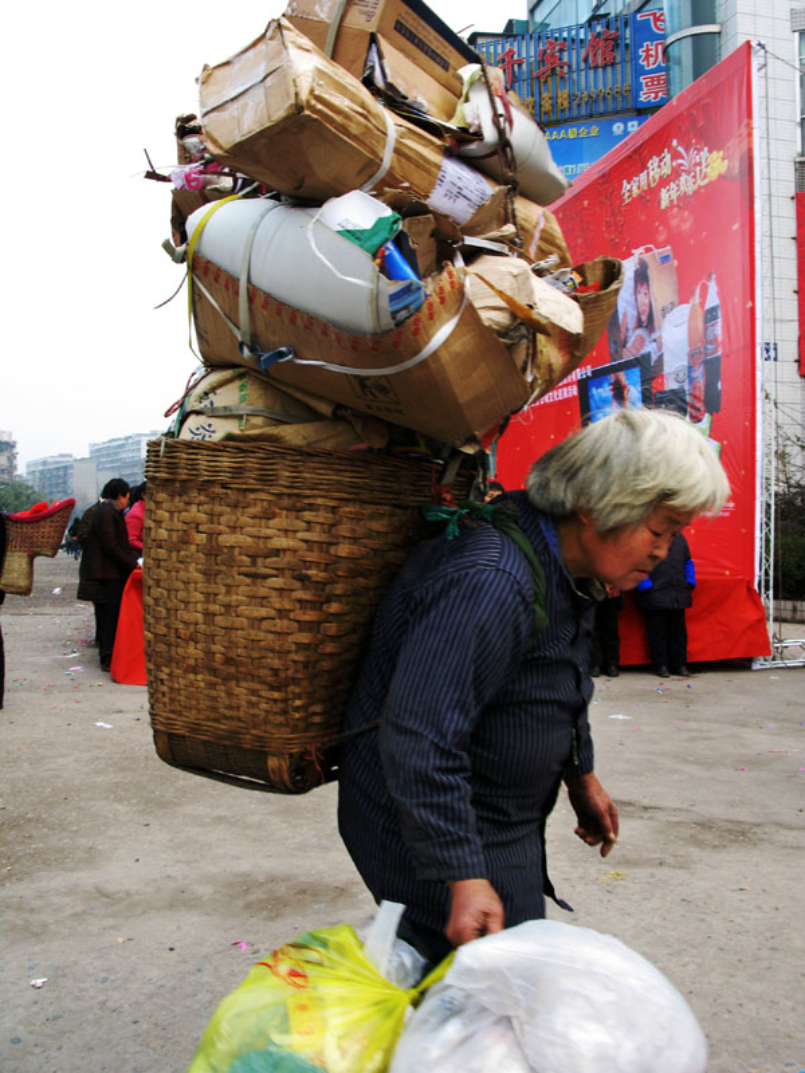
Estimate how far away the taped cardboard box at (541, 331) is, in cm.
162.9
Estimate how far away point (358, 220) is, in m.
1.49
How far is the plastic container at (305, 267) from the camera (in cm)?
154.8
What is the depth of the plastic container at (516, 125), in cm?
195.8
